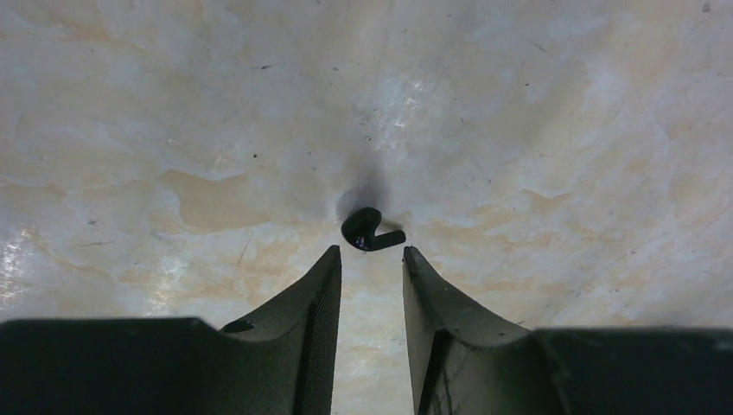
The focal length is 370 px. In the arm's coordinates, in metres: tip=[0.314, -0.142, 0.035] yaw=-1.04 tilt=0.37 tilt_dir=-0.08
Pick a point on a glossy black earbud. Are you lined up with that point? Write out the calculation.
Glossy black earbud: at (360, 225)
Going straight down, the gripper lands at: (365, 234)
Gap right in the image ≈ -0.002 m
Gap up in the image ≈ 0.005 m
Image right, in the arm's axes = (cos(yaw), sin(yaw)) = (cos(-1.04), sin(-1.04)) = (0.506, -0.862)
Image up, in the arm's axes = (-sin(yaw), cos(yaw)) = (0.862, 0.506)
Move = gap right × image right + gap up × image up = -0.002 × (0.506, -0.862) + 0.005 × (0.862, 0.506) = (0.003, 0.004) m
New position = tip + move = (0.314, -0.142) + (0.003, 0.004) = (0.317, -0.138) m
Distance to move = √(0.003² + 0.004²) = 0.005 m
Lined up (within 0.02 m)? 0.005 < 0.02, so yes
